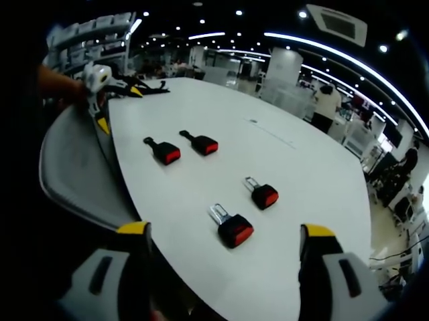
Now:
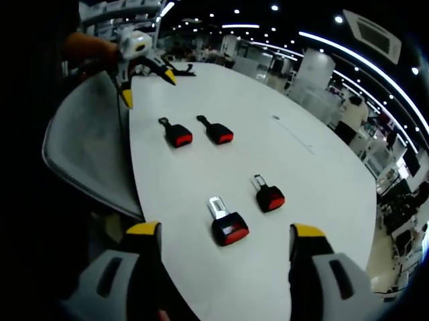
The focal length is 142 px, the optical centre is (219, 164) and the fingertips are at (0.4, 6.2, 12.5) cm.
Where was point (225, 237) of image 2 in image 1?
[233, 239]
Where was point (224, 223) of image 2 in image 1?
[229, 226]
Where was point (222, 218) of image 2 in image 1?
[225, 222]
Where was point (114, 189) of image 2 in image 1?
[112, 210]
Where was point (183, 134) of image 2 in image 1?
[171, 151]
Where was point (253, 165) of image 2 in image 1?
[241, 168]
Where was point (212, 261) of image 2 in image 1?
[225, 263]
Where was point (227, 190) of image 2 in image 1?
[223, 195]
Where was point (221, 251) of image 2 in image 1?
[232, 253]
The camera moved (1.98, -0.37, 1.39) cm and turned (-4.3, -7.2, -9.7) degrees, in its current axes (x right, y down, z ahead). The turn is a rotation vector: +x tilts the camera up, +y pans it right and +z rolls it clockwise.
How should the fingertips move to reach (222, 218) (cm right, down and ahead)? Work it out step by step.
In image 1: (225, 222)
Lens distortion: small
Corrected for the turn = (225, 222) rotated by (4.3, 7.2, 9.7) degrees = (234, 212)
Shift in x = 234 - 222 = 12 px
Pixels from centre = 234 - 219 = 15 px
Depth = (focal length * move right - pixels from centre * move ahead) / shift = (142 * 1.98 - 15 * 1.39) / 12 = (281.16 - 20.85) / 12 = 260.31 / 12 = 21.7 cm
Right of the camera: about 0.4 cm
Down from the camera: about 8.7 cm
From the fingertips = (right, down, depth) - fingertips = (0.4, 8.7, 21.7) - (0.4, 6.2, 12.5) = (0.0, 2.5, 9.2) cm
Would the fingertips close on that exact spot? no
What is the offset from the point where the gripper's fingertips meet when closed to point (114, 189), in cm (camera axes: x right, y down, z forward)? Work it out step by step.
In image 1: (112, 210)
Lens distortion: too large to triangulate
Depth: about 19.1 cm
Right of the camera: about -17.8 cm
Down from the camera: about 4.4 cm
From the fingertips = (right, down, depth) - fingertips = (-17.8, 4.4, 19.1) - (0.4, 6.2, 12.5) = (-18.2, -1.8, 6.6) cm
Would the fingertips close on that exact spot? no
